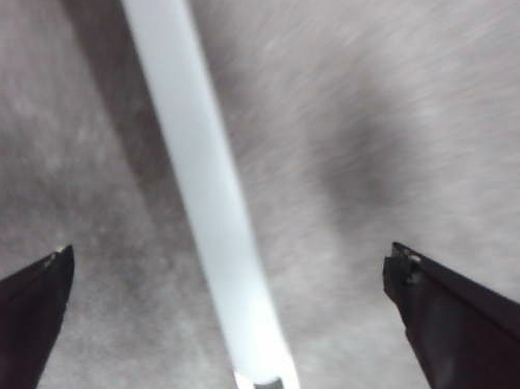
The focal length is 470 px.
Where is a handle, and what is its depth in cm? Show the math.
Location: (198, 175)
Opposite edges: (173, 173), (231, 155)
Span in the image = √((231 − 173)² + (173 − 155)²) = 61 px
True span ≈ 2.1 cm
Distance from the camera = focal length × true span ÷ span in the image = 470 × 2.1 ÷ 61 = 16.2 cm
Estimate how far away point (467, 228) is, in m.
0.176
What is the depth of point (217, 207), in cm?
16.6
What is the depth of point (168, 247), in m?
0.164
